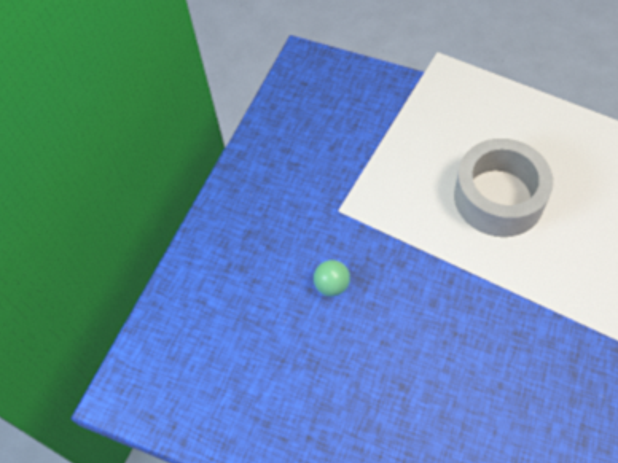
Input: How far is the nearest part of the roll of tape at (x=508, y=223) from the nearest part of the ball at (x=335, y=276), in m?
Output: 0.155
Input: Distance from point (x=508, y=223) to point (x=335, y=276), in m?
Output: 0.204
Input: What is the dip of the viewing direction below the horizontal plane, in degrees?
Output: 62
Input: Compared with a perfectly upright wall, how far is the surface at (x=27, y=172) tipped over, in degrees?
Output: 0
